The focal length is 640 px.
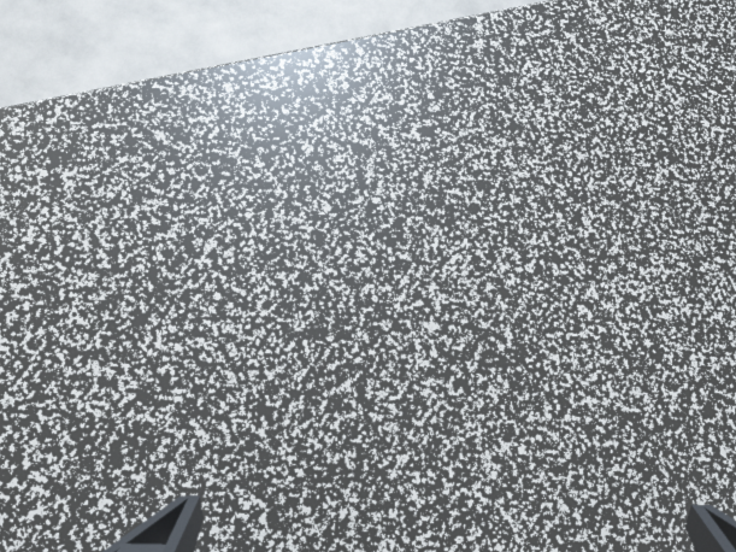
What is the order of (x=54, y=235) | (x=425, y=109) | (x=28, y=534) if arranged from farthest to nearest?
(x=425, y=109) → (x=54, y=235) → (x=28, y=534)

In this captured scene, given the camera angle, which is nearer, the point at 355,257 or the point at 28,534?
the point at 28,534

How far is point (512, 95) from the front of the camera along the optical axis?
205mm

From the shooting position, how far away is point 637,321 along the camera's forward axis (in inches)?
7.39

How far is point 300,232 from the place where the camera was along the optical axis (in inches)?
7.10

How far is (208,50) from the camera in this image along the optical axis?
3.877ft

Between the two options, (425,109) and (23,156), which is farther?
(425,109)

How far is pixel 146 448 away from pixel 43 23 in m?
1.22

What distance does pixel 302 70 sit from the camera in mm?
196

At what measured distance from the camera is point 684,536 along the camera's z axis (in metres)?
0.17

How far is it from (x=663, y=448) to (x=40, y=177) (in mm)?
187

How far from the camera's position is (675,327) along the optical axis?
18.9 cm

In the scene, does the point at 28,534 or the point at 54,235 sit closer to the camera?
the point at 28,534

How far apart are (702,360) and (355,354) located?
0.10 meters

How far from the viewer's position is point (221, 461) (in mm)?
160

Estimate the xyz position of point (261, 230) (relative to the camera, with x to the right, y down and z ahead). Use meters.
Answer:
(-0.030, -0.013, 0.179)

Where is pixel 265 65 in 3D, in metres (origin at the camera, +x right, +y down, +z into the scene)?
(-0.031, -0.064, 0.194)

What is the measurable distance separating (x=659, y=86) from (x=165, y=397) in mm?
184

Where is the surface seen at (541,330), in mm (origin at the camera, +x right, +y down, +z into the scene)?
(50, 16, 182)

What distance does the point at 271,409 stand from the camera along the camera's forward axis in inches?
6.50

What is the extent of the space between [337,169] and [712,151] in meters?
0.12

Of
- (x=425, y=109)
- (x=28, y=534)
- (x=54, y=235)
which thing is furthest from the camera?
(x=425, y=109)

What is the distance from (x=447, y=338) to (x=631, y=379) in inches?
2.16
